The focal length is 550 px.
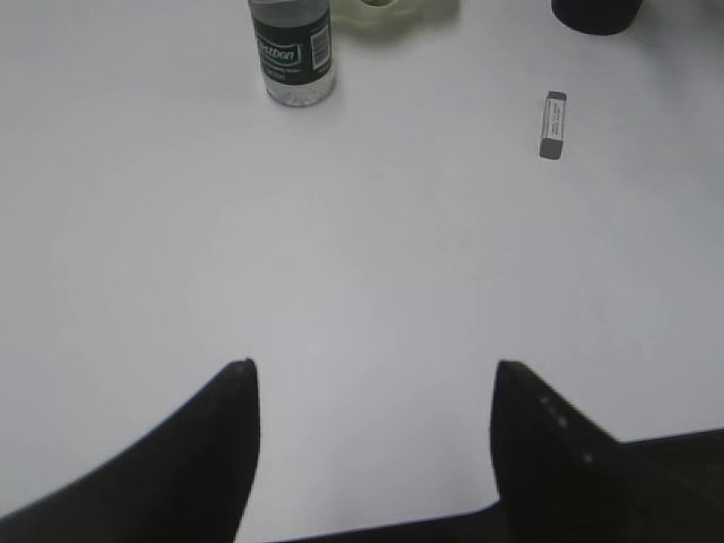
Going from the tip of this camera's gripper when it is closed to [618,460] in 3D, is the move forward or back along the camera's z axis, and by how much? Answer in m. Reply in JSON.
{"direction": "back", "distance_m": 0.040}

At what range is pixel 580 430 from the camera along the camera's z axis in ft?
0.290

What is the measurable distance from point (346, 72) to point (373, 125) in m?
0.065

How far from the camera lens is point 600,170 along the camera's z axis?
0.429 m

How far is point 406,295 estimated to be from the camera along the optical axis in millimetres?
371

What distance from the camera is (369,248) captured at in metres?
0.390

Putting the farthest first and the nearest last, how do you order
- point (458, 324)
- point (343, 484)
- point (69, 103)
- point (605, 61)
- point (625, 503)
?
point (605, 61), point (69, 103), point (458, 324), point (343, 484), point (625, 503)

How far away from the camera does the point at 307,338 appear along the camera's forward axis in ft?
1.163

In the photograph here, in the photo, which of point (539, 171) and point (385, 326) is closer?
point (385, 326)

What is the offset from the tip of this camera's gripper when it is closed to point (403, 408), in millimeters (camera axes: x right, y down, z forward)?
(22, 58, 212)

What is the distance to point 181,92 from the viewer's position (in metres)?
0.470

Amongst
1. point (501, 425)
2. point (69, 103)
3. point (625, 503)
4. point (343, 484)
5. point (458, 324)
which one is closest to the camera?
point (625, 503)

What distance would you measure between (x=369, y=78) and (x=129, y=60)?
8.27 inches

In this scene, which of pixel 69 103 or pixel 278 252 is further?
pixel 69 103

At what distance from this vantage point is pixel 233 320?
0.361m

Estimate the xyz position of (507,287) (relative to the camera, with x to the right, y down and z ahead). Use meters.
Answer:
(0.098, 0.024, 0.375)

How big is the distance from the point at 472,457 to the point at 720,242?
0.238 metres

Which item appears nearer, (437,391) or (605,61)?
(437,391)

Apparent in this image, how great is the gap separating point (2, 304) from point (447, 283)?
0.292 m

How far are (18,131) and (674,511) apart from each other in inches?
19.87

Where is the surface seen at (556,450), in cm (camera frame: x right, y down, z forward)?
(2.9, 3.0, 8.5)

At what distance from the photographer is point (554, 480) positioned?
85mm

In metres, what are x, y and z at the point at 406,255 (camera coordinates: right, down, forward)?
(0.031, 0.002, 0.387)

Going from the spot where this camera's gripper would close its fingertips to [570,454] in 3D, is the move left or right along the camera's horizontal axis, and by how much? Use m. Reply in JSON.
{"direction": "right", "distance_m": 0.028}

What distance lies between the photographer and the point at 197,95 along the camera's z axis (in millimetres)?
467

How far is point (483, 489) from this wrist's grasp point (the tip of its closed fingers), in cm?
22.1

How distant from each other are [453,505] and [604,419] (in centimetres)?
10.4
